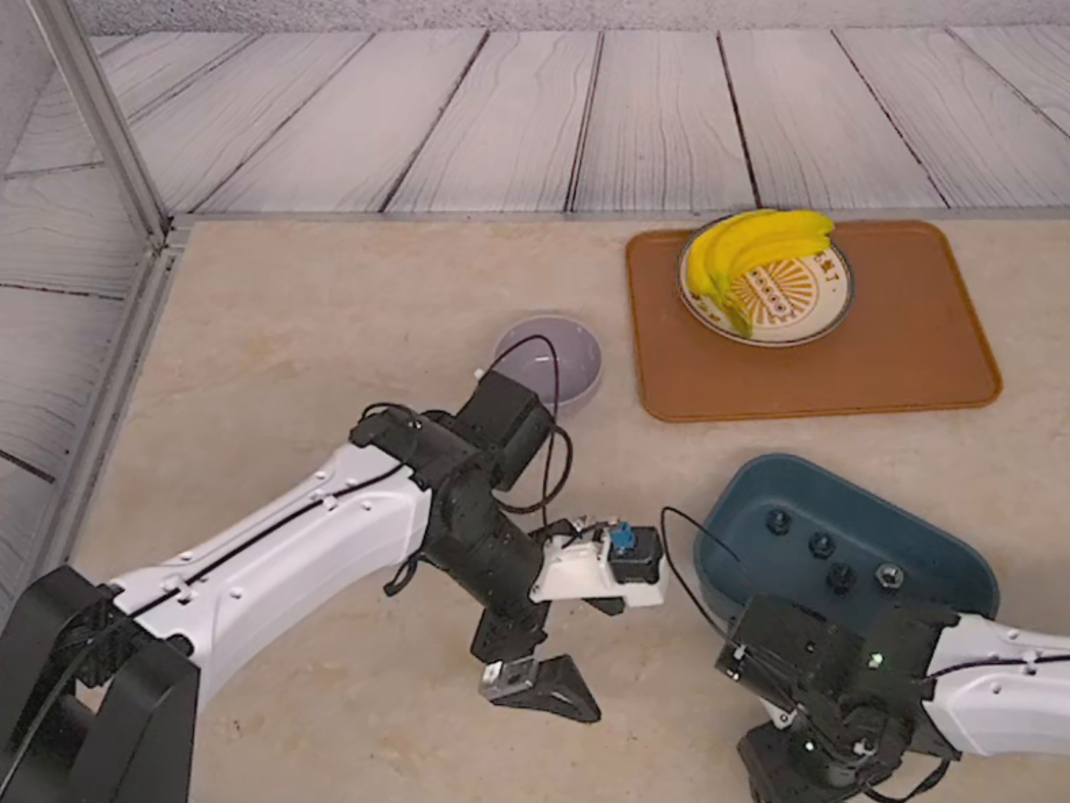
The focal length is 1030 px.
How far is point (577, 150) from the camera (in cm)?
119.4
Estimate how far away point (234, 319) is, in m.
1.148
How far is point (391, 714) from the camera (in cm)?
86.3
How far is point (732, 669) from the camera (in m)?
0.681
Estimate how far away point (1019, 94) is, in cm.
114.2
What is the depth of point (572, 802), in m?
0.817
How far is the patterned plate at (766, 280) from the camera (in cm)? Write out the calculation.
Actual size ≈ 15.9 cm
Edges: (766, 209), (766, 351)
Size in the image = 351 − 209 = 142 px
Distance from the camera = focal length × actual size / size in the image = 1030 × 15.9 / 142 = 115.3 cm
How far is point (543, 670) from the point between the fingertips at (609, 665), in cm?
9.5
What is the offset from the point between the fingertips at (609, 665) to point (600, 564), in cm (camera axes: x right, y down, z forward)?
-0.7, -9.7, -8.4
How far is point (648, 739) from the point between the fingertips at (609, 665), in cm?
13.0
